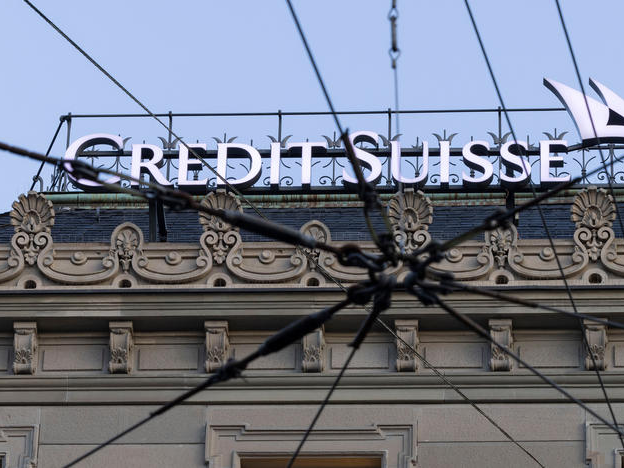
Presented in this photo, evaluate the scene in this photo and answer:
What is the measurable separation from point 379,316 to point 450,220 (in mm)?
6158

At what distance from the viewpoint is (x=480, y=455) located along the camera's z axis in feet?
77.8

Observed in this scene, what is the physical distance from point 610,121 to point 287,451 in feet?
33.7

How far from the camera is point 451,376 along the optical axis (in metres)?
24.3

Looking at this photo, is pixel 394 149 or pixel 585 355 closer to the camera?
pixel 585 355

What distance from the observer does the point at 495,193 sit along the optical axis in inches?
1293

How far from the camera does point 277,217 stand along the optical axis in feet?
101

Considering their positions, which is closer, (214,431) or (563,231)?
(214,431)

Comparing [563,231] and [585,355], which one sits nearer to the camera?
[585,355]

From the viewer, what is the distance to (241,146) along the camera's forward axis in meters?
32.5

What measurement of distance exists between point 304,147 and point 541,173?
4.19m

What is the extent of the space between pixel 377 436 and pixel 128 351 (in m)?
3.49

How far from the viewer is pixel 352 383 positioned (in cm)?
2433

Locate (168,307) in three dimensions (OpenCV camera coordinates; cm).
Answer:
(-190, 97, 2465)

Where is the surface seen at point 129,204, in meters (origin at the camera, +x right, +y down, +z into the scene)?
(-3.26, -0.53, 33.21)

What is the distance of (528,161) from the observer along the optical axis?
32008mm

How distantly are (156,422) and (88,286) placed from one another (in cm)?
212

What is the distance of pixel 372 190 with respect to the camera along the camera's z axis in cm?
1654

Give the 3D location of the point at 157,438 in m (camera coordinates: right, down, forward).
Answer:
(-2.00, 2.65, 24.09)

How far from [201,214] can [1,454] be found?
170 inches

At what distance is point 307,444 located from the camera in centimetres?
2397
